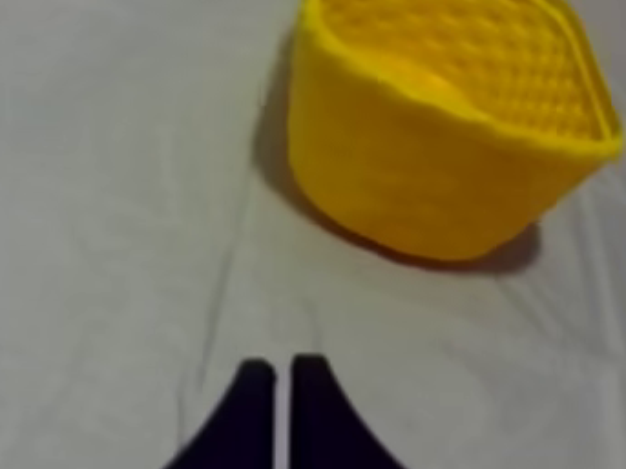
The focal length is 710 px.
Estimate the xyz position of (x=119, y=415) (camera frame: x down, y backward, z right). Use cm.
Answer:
(7.2, -27.0, -7.7)

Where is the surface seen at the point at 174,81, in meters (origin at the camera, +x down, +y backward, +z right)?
(-0.092, -0.417, -0.084)

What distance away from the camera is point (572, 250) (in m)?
0.438

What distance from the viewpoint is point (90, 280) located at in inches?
12.09

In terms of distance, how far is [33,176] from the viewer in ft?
1.096

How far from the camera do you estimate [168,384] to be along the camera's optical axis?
0.287 m

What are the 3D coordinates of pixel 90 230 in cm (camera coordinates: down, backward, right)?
(-0.1, -32.5, -10.5)

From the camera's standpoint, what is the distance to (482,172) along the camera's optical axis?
31.9 centimetres

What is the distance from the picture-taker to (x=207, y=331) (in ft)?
1.020

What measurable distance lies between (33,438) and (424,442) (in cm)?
16.9

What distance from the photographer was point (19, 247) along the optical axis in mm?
304

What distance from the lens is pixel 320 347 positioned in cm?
32.6

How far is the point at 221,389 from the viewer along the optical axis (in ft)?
0.966

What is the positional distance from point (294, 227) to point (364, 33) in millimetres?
190

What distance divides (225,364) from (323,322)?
0.056 m

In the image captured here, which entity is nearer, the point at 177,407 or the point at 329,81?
the point at 177,407

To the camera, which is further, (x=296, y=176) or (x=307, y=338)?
(x=296, y=176)

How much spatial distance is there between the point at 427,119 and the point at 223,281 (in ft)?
0.395

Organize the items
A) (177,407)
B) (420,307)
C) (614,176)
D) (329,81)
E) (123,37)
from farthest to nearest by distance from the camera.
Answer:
1. (614,176)
2. (123,37)
3. (420,307)
4. (329,81)
5. (177,407)

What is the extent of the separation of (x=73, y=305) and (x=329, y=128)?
5.59 inches

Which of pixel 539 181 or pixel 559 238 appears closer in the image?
pixel 539 181

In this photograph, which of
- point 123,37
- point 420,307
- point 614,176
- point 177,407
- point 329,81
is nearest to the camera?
point 177,407

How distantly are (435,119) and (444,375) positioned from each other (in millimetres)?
125
